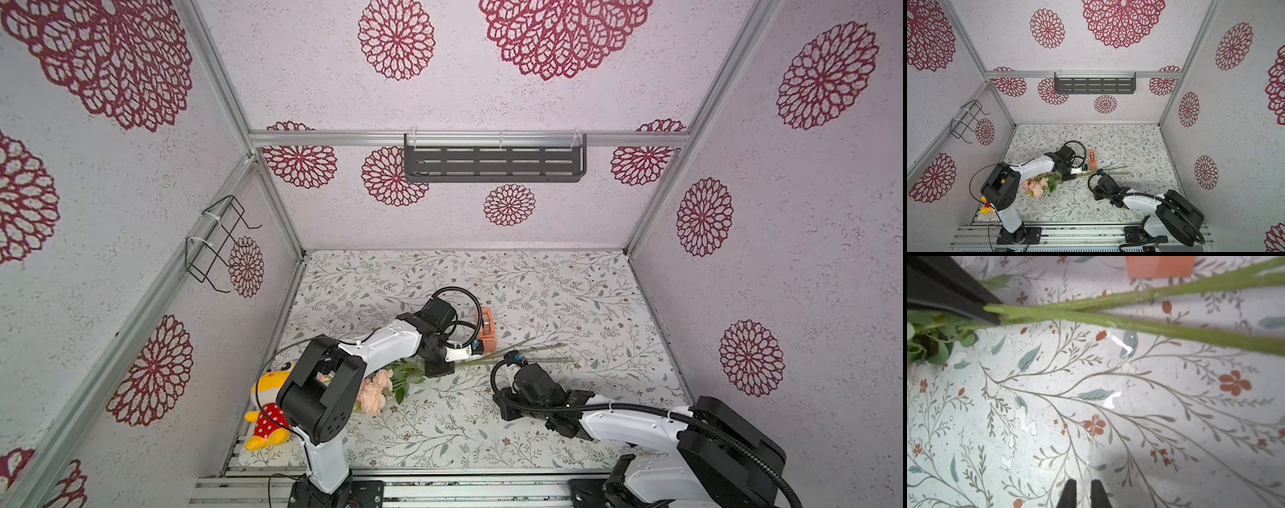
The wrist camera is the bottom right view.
### Determine the lateral and vertical displacement of the end effector required to align it with the green leaves located at x=940, y=352 in the gripper frame. A rough figure will do. Answer in a sentence.
I'd say 7 inches left and 2 inches up.

### How far must the jaws travel forward to reach the level of the green leaves located at x=940, y=352? A rough figure will do. Tell me briefly.
Approximately 5 inches.

